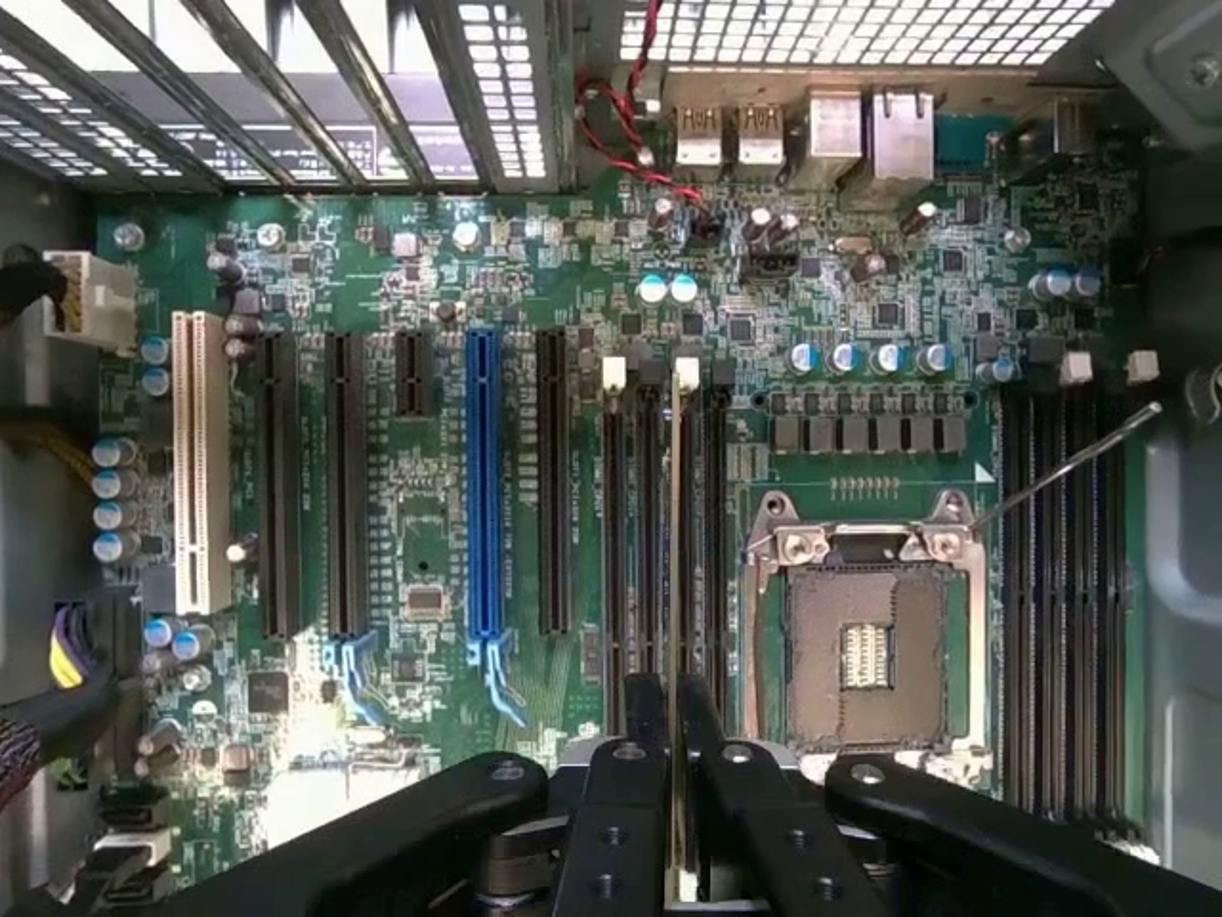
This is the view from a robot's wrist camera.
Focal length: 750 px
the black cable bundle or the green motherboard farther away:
The green motherboard
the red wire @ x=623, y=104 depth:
20.1 cm
